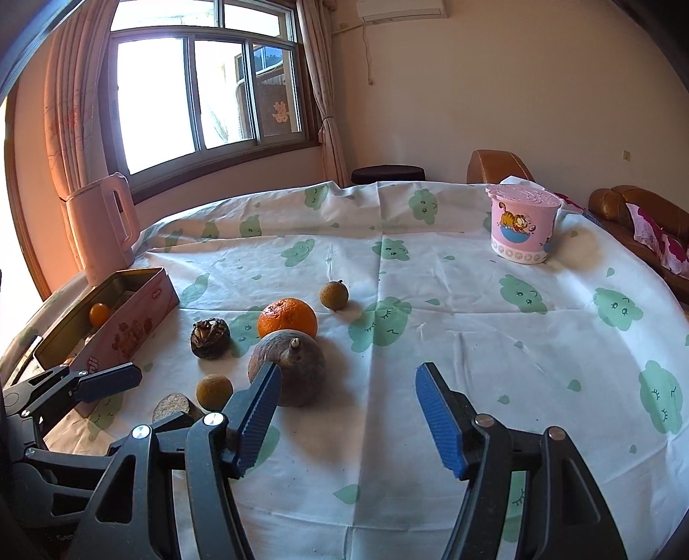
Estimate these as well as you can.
[INFO] camera range to pixel (x=220, y=228): 44.2 cm.
[INFO] camera depth of pixel (x=228, y=237): 44.2 cm.
[INFO] measured distance pixel (x=376, y=221) to pixel (x=540, y=179): 232.2 cm.
[INFO] direct distance pixel (x=512, y=275)–pixel (x=377, y=166): 223.1 cm.
[INFO] pixel (x=540, y=179) z distance from camera: 176.4 cm.
[INFO] pixel (x=377, y=166) depth (from camera): 224.0 cm.
